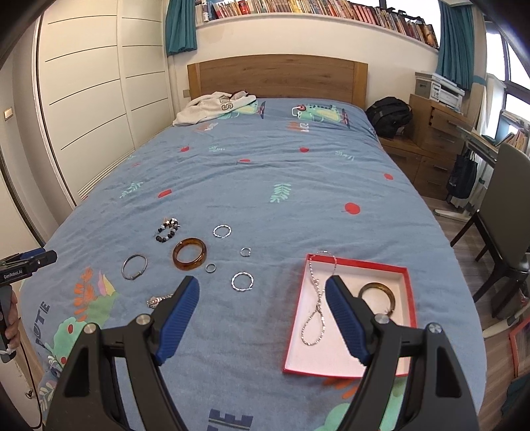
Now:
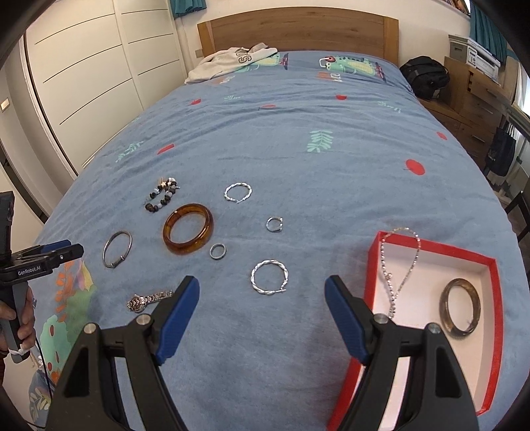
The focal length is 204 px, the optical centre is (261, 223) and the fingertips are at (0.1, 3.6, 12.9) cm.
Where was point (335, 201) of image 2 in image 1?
[285, 237]
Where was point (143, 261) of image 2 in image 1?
[159, 274]
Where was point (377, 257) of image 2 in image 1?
[305, 269]
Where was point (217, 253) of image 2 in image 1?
[210, 269]
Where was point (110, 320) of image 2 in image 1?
[132, 314]
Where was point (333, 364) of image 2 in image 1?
[281, 330]
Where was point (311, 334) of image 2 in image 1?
[267, 311]
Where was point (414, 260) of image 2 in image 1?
[334, 271]
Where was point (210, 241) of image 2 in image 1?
[205, 262]
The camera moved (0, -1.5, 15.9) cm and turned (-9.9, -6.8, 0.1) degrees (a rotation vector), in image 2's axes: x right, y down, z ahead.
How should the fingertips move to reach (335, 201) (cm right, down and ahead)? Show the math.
In image 1: (285, 237)
Lens distortion: too large to triangulate
Depth by eye ≈ 26.6 cm
Right of the camera ≈ 10.1 cm
Down from the camera ≈ -3.0 cm
Offset = (right, down, depth) − fingertips = (10.1, -3.0, 26.6) − (0.1, 3.6, 12.9) = (10.0, -6.6, 13.7) cm
Would closing now pinch that exact spot? no
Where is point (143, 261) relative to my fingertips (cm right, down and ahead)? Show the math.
In image 1: (159, 274)
Lens distortion: noticeable, but triangulation still works here
Corrected for the turn = (159, 274) rotated by (9.9, 6.8, -0.1) degrees = (190, 236)
Shift in x = 190 − 143 = 47 px
Pixels from centre = 190 − 261 = -71 px
Depth = (focal length × move right − pixels from centre × move ahead) ÷ shift = (204 × 0 − (-71) × 15.9) ÷ 47 = (0 − (-1128.9)) ÷ 47 = 1128.9 ÷ 47 = 24.0 cm
Right of the camera ≈ -16.0 cm
Down from the camera ≈ 5.2 cm
Offset = (right, down, depth) − fingertips = (-16.0, 5.2, 24.0) − (0.1, 3.6, 12.9) = (-16.1, 1.6, 11.1) cm
Would closing now pinch that exact spot? no
